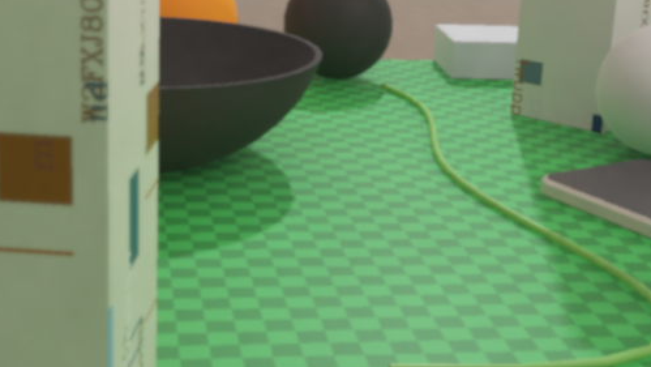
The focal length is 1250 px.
**How much further away from here is the ball @ (341, 21) than the point at (261, 190), in mm?**
Looks like 182 millimeters.

**The point at (604, 290) and the point at (163, 154): how much farther off is the second one, in mm?**
Close to 82 millimeters.

**Judging by depth only, is the point at (48, 92) nearer to the viewer than the point at (236, 120)? Reply YES or NO.**
YES

**How far apart, point to point, are the ball @ (341, 21) and the point at (604, 290), in mm?**
It's about 320 millimeters.

